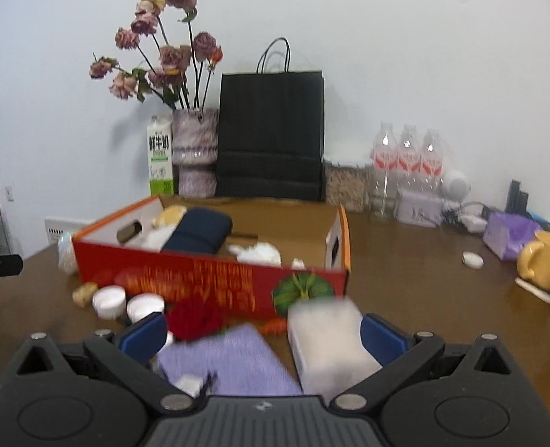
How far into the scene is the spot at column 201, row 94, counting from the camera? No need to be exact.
750 millimeters or so.
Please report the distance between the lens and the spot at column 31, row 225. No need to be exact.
1185 millimeters.
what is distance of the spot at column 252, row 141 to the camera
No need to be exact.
Maybe 699 millimeters.
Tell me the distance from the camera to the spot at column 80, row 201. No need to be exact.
Depth: 1037 millimeters.
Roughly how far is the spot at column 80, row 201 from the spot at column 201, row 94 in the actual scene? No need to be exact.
The distance is about 710 millimeters.
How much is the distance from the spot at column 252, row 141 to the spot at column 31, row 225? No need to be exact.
Best guess: 1336 millimeters.
